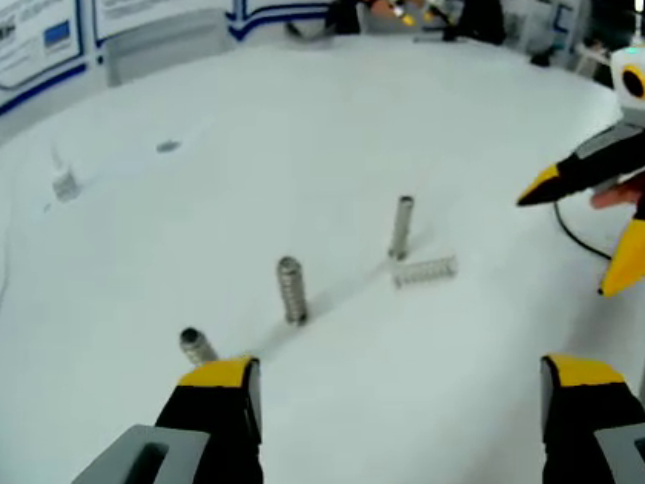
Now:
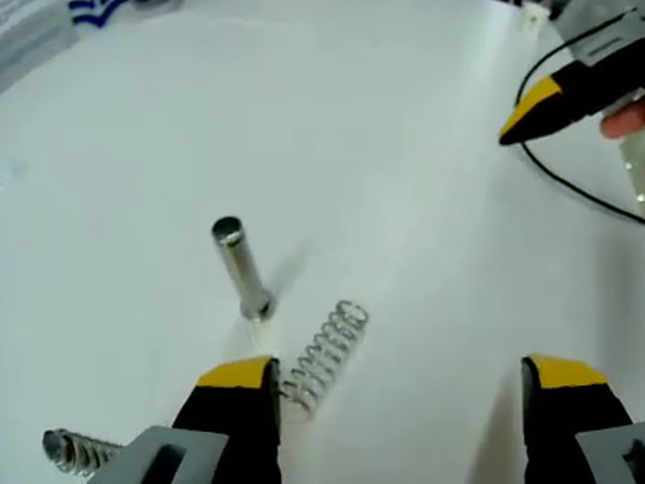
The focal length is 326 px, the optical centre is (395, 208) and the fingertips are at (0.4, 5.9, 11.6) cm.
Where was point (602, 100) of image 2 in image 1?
[590, 182]
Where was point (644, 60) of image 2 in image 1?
[622, 155]
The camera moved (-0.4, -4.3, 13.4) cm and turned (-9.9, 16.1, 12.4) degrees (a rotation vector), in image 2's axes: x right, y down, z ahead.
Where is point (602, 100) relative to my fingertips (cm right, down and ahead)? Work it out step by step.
Match in image 1: (590, 182)
Lens distortion: too large to triangulate
Depth ≈ 14.9 cm
Right of the camera ≈ 11.6 cm
Down from the camera ≈ -6.0 cm
From the fingertips = (right, down, depth) − fingertips = (11.6, -6.0, 14.9) − (0.4, 5.9, 11.6) = (11.2, -11.9, 3.3) cm
Is that point where the fingertips would close? no
